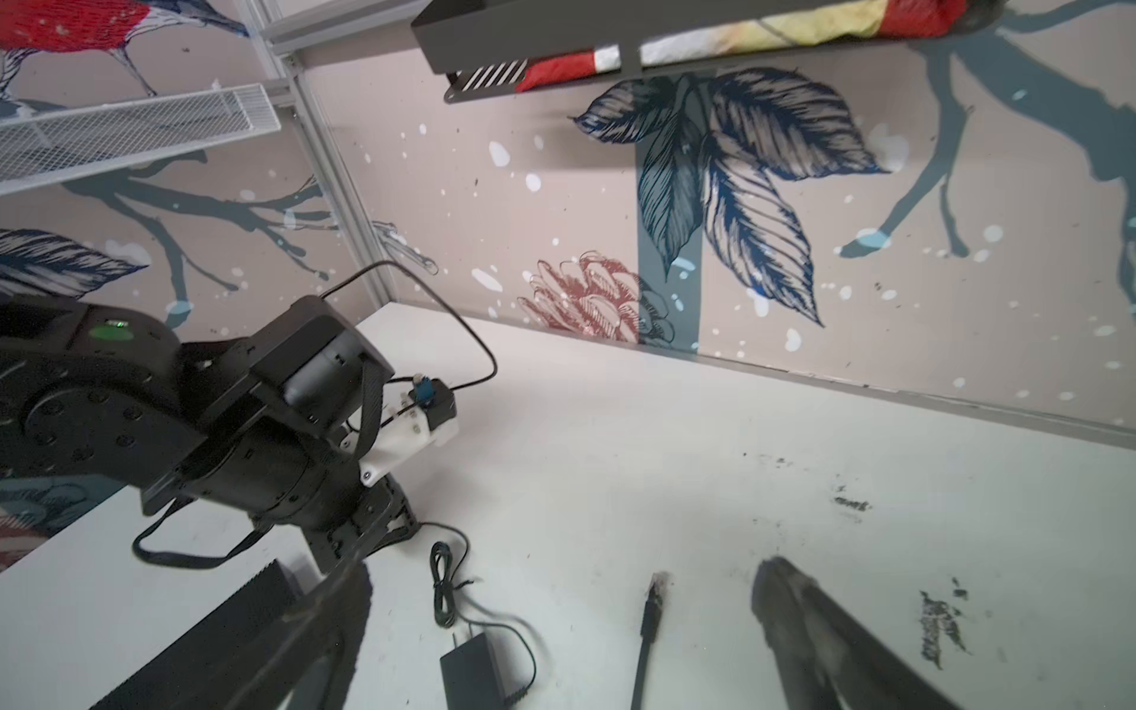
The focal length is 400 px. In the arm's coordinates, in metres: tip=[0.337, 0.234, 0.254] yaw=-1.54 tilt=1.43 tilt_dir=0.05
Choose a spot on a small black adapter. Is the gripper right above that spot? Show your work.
Small black adapter: pixel (471, 678)
Spot straight below the gripper: below the image
Error right in the image ≈ -0.087 m
Error up in the image ≈ 0.056 m
Image right, in the arm's axes = (cos(yaw), sin(yaw)) = (cos(-1.54), sin(-1.54)) = (0.031, -1.000)
Image up, in the arm's axes = (-sin(yaw), cos(yaw)) = (1.000, 0.031)
Move = error right × image right + error up × image up = -0.087 × (0.031, -1.000) + 0.056 × (1.000, 0.031) = (0.053, 0.089) m
New position = tip + move = (0.337, 0.234) + (0.053, 0.089) = (0.390, 0.323) m
Distance to move = √(0.053² + 0.089²) = 0.104 m
Lined up (within 0.02 m)? 0.104 ≥ 0.02, so no
